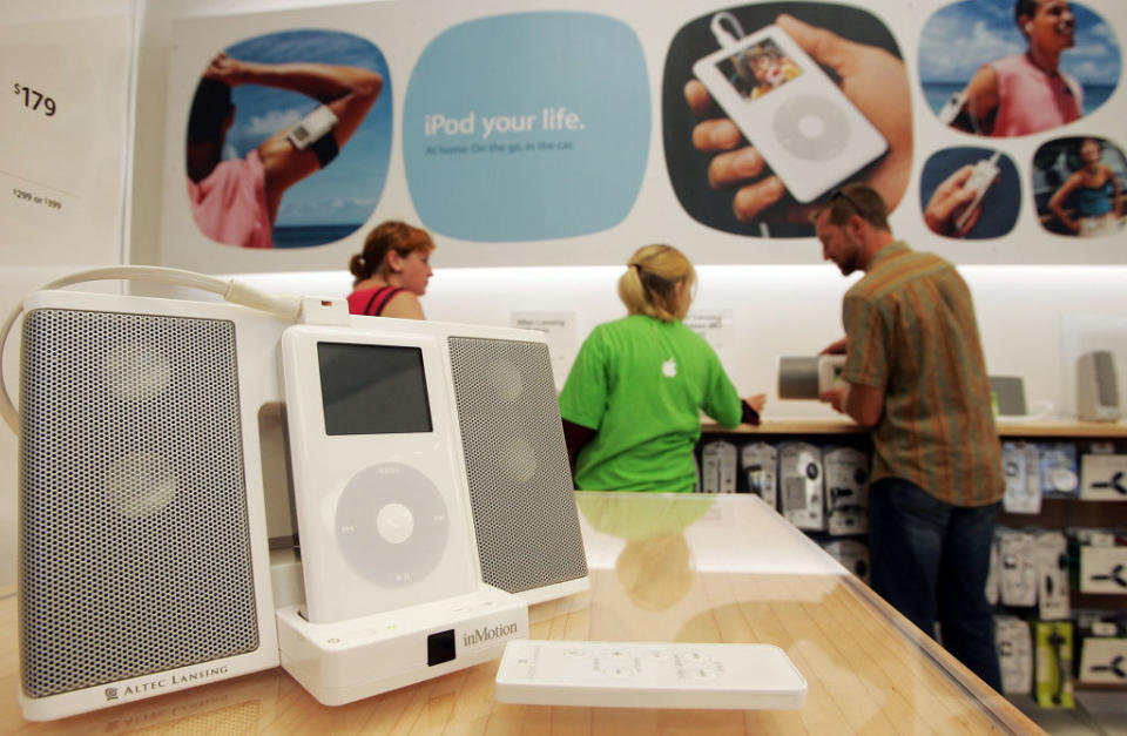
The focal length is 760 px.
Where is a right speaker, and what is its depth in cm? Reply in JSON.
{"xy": [518, 467], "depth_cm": 32.0}
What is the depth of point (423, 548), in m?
0.267
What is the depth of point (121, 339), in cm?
24.0
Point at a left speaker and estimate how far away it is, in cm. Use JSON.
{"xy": [137, 504], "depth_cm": 23.1}
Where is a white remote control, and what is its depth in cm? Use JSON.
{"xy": [647, 676], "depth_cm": 22.6}
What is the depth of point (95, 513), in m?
0.225
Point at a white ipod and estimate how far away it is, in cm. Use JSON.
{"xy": [376, 470], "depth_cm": 26.6}
